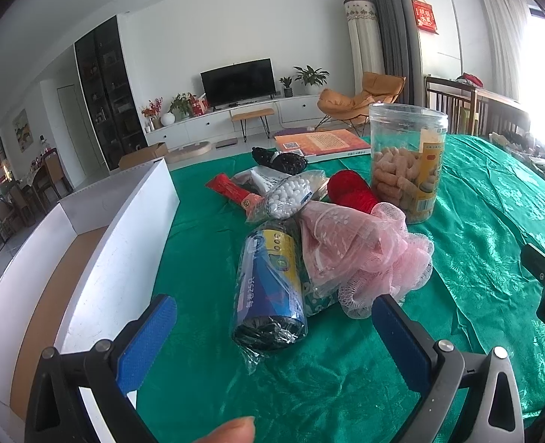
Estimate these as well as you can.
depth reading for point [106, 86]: 230 centimetres
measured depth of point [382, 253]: 19 centimetres
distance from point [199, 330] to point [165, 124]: 329 centimetres
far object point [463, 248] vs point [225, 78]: point [225, 78]
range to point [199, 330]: 23 centimetres
